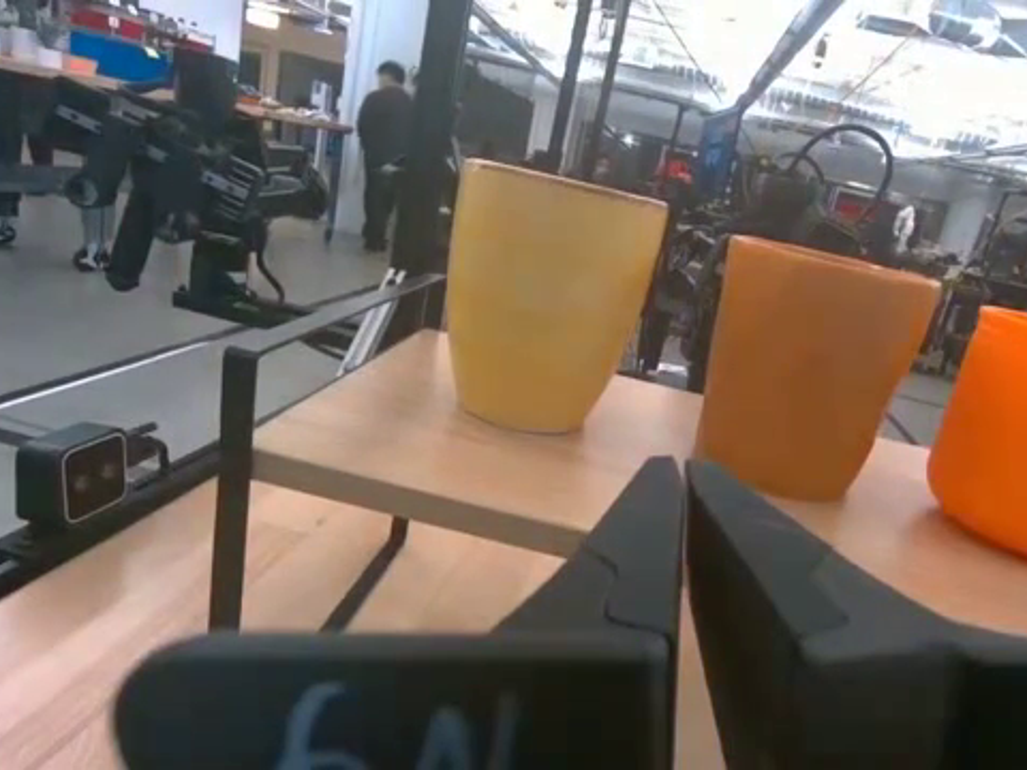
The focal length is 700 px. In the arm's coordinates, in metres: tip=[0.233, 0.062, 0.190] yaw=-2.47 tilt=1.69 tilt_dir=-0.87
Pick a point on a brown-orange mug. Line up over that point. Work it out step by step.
Brown-orange mug: at (822, 321)
Where the gripper would land: below the picture
Gap right in the picture ≈ 0.073 m
Gap up in the picture ≈ 0.167 m
Picture right, in the arm's axes = (cos(yaw), sin(yaw)) = (cos(-2.47), sin(-2.47)) = (-0.783, -0.622)
Picture up, in the arm's axes = (-sin(yaw), cos(yaw)) = (0.622, -0.783)
Move = gap right · picture right + gap up · picture up = 0.073 · (-0.783, -0.622) + 0.167 · (0.622, -0.783) = (0.047, -0.176) m
New position = tip + move = (0.233, 0.062) + (0.047, -0.176) = (0.280, -0.114) m
Distance to move = √(0.047² + (-0.176)²) = 0.182 m
Already lined up (within 0.02 m)? 0.182 ≥ 0.02, so no
